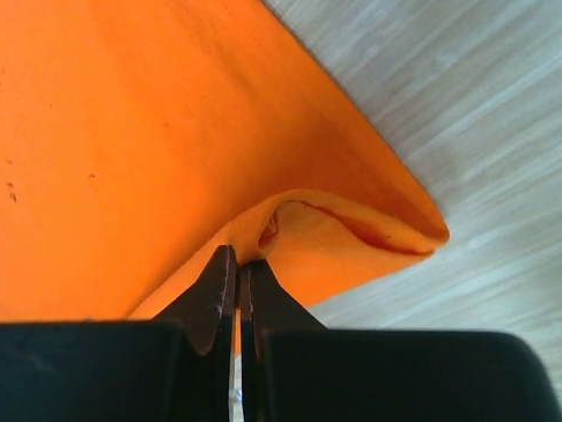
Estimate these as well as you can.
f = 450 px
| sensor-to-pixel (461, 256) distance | 20.0 cm. |
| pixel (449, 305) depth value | 21.5 cm. |
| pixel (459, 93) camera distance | 17.0 cm. |
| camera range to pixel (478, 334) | 3.6 cm. |
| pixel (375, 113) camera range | 18.6 cm. |
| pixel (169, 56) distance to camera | 20.7 cm. |
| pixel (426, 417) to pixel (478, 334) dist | 0.8 cm. |
